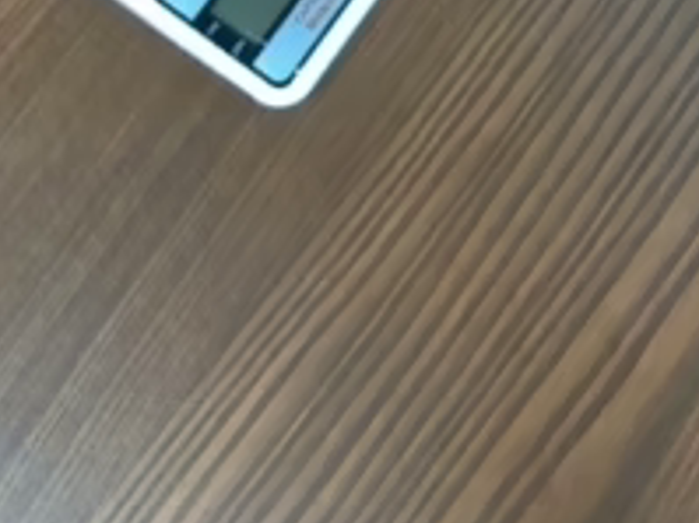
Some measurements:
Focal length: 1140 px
Input: I'm wondering how far the point at (247, 328) is from the point at (426, 486). I need it in millimeters.
Output: 82 millimetres.
Input: does the camera sit more than 200 millimetres from the point at (247, 328)
Output: Yep.
Input: Between the point at (117, 426) and the point at (402, 243), how far is it? I need it in millimeters.
Output: 114 millimetres.
Input: Can you estimate how far the point at (79, 282) is from the point at (426, 479)? I need it in millimeters.
Output: 136 millimetres.
